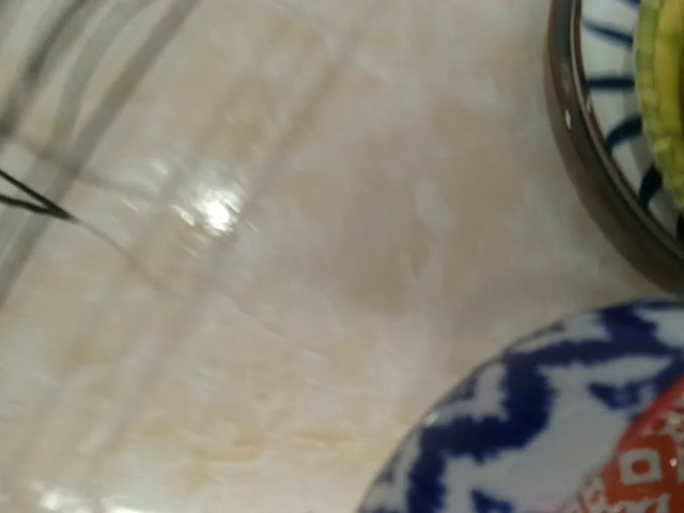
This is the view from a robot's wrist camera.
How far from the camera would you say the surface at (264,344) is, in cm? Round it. 22
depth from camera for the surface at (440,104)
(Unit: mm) 233
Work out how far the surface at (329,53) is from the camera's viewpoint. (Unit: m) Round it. 0.23
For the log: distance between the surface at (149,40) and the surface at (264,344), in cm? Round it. 15
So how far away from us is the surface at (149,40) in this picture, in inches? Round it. 9
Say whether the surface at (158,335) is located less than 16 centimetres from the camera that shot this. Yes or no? No.
